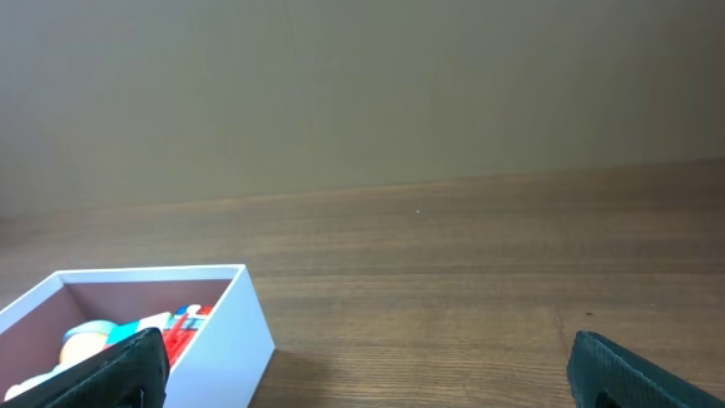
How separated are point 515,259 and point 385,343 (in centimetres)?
16.9

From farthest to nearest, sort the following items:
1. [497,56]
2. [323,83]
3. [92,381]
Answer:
[323,83]
[497,56]
[92,381]

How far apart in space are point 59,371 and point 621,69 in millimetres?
672

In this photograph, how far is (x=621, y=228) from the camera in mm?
438

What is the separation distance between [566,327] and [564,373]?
48 millimetres

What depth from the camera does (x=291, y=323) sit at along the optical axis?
1.274 feet

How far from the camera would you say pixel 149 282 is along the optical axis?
1.138 feet

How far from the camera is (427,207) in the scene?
1.826ft

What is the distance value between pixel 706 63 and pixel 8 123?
1071mm

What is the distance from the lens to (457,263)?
0.43 metres

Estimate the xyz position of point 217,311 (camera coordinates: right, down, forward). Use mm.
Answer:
(-99, 73, 278)

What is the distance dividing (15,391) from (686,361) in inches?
18.70

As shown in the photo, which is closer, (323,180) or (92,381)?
(92,381)

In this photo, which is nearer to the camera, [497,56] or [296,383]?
[296,383]

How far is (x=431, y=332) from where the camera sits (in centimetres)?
34.9

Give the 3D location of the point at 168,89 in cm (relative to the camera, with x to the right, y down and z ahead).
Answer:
(-30.1, -17.8, 63.2)

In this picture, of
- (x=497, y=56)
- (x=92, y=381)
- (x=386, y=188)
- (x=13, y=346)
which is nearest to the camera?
(x=92, y=381)

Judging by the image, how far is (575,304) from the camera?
34.9 centimetres

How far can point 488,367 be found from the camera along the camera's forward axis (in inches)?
12.10

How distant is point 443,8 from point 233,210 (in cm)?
42.8

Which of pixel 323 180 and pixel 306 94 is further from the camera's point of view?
pixel 323 180

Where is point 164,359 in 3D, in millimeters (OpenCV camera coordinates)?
(-46, 36, 95)

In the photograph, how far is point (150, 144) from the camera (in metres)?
0.69
